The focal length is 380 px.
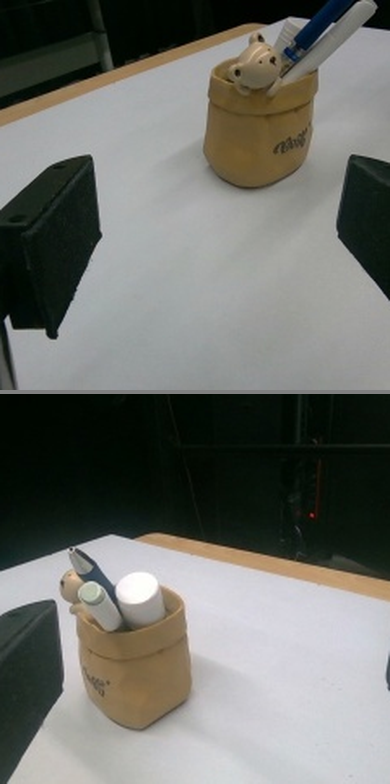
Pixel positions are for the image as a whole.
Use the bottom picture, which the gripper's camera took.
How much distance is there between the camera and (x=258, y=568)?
1.795 ft

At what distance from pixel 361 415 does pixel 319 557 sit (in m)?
0.749

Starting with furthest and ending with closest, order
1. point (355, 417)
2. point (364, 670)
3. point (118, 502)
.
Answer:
1. point (355, 417)
2. point (118, 502)
3. point (364, 670)

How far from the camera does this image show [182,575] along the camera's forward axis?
0.499 m

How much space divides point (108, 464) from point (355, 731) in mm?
1370

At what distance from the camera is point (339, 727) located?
0.246 meters

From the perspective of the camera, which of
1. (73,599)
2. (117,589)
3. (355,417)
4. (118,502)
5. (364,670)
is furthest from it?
(355,417)

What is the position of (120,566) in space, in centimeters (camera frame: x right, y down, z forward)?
(-10.8, -3.3, 54.4)

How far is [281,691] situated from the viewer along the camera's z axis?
0.281 metres

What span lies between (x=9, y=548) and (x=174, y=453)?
737 millimetres

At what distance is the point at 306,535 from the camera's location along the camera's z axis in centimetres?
214.2

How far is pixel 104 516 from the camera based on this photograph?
1443 mm

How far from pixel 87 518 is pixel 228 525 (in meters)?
0.576

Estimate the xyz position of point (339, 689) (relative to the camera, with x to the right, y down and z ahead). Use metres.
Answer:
(0.106, 0.074, 0.279)

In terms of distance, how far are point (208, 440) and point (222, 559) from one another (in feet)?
3.318

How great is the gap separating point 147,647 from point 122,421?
55.36 inches

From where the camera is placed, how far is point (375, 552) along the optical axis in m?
1.862

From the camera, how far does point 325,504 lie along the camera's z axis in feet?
6.839

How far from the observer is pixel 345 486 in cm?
192.1

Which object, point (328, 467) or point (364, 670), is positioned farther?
point (328, 467)

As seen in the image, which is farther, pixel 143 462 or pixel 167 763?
pixel 143 462

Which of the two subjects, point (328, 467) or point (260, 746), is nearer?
point (260, 746)

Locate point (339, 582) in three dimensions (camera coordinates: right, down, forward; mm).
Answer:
(184, -9, 489)
